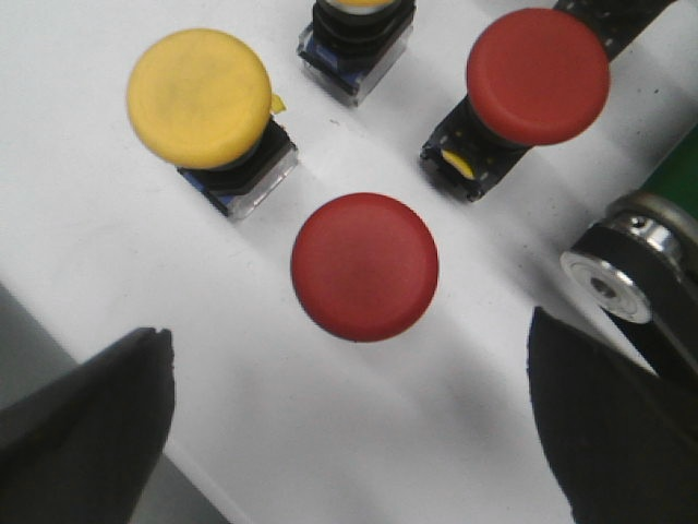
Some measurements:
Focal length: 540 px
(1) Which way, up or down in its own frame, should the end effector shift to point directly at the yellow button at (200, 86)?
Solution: up
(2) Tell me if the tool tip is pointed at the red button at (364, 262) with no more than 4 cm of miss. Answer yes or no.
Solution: Yes
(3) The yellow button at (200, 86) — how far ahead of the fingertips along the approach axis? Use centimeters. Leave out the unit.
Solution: 5.0
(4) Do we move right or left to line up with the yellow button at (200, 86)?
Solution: left
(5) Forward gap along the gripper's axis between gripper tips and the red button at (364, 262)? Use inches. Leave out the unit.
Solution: 1.1
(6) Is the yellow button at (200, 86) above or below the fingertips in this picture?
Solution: Above
